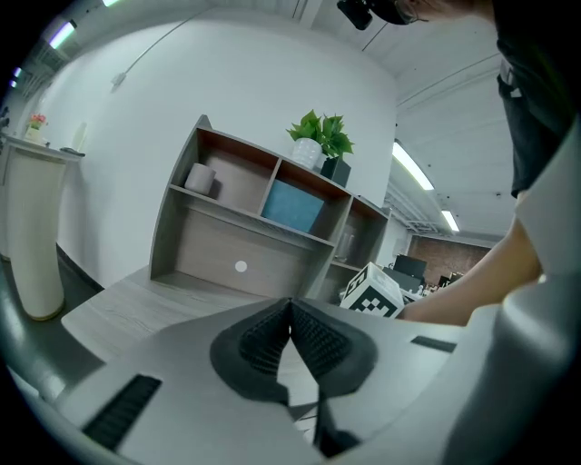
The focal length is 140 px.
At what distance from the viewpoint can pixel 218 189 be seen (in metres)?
0.501

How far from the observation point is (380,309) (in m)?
0.141

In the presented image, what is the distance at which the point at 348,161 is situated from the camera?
2.032ft

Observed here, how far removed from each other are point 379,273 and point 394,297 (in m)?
0.047

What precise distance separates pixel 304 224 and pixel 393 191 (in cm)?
342.1

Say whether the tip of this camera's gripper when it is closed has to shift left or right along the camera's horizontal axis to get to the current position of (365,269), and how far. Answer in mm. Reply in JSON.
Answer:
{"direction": "right", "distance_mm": 113}

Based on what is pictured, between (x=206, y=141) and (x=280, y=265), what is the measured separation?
594 millimetres

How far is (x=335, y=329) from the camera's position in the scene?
0.201 feet

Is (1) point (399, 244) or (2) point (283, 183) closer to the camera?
(2) point (283, 183)

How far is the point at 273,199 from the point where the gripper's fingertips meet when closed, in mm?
420

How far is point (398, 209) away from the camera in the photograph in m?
3.521

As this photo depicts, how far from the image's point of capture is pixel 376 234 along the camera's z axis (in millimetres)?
611

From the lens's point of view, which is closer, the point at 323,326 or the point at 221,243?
the point at 323,326

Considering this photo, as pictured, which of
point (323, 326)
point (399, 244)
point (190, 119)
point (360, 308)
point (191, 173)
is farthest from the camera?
point (399, 244)

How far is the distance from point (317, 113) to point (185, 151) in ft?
2.026

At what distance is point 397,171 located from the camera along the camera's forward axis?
84.78 inches

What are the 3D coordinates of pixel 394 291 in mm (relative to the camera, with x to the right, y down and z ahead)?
(148, 83, 155)

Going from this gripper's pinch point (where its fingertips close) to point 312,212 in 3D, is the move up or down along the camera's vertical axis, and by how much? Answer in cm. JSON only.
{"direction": "up", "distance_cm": 12.8}

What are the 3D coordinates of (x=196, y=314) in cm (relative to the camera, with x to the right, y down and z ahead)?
(-27.4, 24.7, 32.6)

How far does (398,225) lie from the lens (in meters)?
4.058

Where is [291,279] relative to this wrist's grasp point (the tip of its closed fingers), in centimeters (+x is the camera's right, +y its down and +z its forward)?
(0.7, 16.9, 51.1)

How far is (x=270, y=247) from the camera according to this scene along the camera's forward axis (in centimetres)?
57.9

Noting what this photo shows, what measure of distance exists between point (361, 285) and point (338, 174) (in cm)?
45.6

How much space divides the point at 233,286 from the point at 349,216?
0.648m

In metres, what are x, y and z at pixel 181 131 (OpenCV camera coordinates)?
(-0.467, -0.438, 0.421)

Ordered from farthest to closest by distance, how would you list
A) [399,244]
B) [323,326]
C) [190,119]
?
[399,244]
[190,119]
[323,326]

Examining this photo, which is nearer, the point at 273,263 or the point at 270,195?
the point at 270,195
